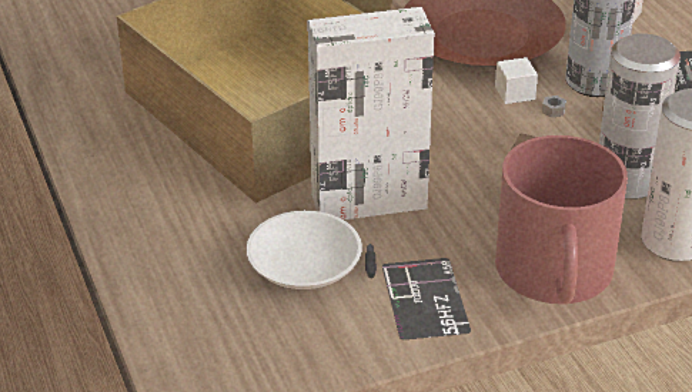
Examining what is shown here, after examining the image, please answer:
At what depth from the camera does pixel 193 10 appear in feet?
4.35

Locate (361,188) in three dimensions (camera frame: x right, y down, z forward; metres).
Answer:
(0.013, -0.006, 1.161)

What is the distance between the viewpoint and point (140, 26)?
129.5cm

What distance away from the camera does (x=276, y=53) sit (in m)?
1.37

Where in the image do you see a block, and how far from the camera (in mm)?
(515, 80), 1292 mm

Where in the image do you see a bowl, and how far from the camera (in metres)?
(304,250), 1.143 metres

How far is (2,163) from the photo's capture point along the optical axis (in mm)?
2686

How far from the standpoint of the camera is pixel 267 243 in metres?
1.14

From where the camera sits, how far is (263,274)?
3.596 feet

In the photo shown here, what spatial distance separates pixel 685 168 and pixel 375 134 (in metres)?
0.24

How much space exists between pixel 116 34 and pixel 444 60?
325mm

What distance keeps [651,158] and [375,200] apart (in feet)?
0.74

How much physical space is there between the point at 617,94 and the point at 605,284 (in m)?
0.15

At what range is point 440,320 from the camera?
108.4cm

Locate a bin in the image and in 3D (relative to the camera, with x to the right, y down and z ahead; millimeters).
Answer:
[240,62], at (-101, -128, 1359)

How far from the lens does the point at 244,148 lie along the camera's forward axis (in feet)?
3.85

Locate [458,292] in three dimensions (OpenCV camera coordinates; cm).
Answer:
(8.7, 7.5, 110.8)
